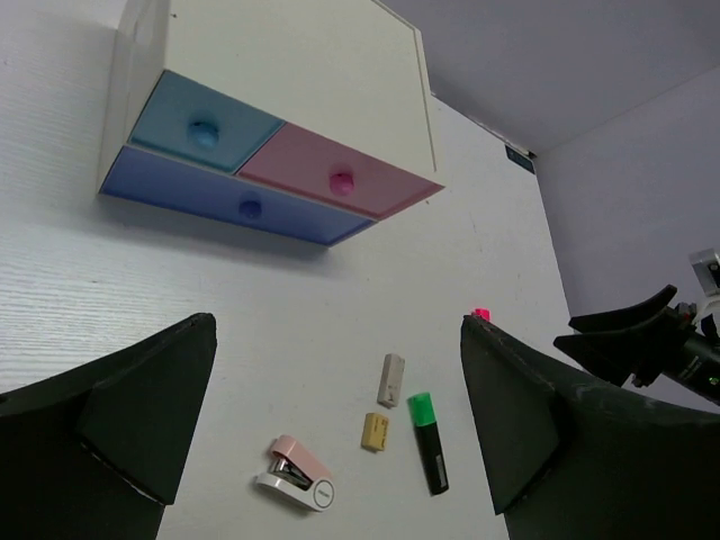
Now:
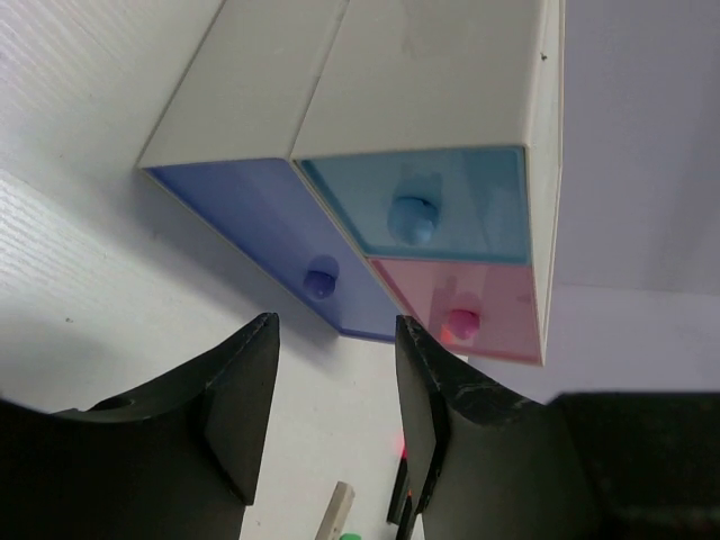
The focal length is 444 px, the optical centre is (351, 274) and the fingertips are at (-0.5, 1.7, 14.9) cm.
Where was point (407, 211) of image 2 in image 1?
[191, 133]
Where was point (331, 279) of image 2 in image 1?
[255, 203]
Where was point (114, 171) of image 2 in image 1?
[84, 200]
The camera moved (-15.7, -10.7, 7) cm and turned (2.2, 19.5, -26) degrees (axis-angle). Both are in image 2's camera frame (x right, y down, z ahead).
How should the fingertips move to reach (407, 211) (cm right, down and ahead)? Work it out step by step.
Same point in image 1: (191, 133)
Lens distortion: small
Corrected for the turn = (191, 133) rotated by (-2.2, -19.5, 26) degrees = (94, 27)
Parallax in x = 94 - 407 = -313 px
Pixels from centre = 94 - 351 = -257 px
Depth = (focal length * move right - pixels from centre * move ahead) / parallax = (444 * (-15.7) - (-257) * 7) / (-313) = (-6970.8 - (-1799)) / (-313) = -5171.8 / (-313) = 16.5 cm
Right of the camera = (x - centre x) * depth / focal length = (407 - 351) * 16.5 / 444 = 2.1 cm
Down from the camera = (y - centre y) * depth / focal length = (211 - 274) * 16.5 / 444 = -2.3 cm
From the fingertips = (right, down, depth) - fingertips = (2.1, -2.3, 16.5) - (-0.5, 1.7, 14.9) = (2.6, -4.0, 1.6) cm
Is that point where the fingertips would close? no
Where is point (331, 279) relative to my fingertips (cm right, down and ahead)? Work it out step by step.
Same point in image 1: (255, 203)
Lens distortion: small
Corrected for the turn = (255, 203) rotated by (-2.2, -19.5, 26) degrees = (130, 136)
Parallax in x = 130 - 331 = -201 px
Pixels from centre = 130 - 351 = -221 px
Depth = (focal length * move right - pixels from centre * move ahead) / parallax = (444 * (-15.7) - (-221) * 7) / (-201) = (-6970.8 - (-1547)) / (-201) = -5423.8 / (-201) = 27.0 cm
Right of the camera = (x - centre x) * depth / focal length = (331 - 351) * 27.0 / 444 = -1.2 cm
Down from the camera = (y - centre y) * depth / focal length = (279 - 274) * 27.0 / 444 = 0.3 cm
From the fingertips = (right, down, depth) - fingertips = (-1.2, 0.3, 27.0) - (-0.5, 1.7, 14.9) = (-0.7, -1.4, 12.1) cm
Is that point where the fingertips would close? no
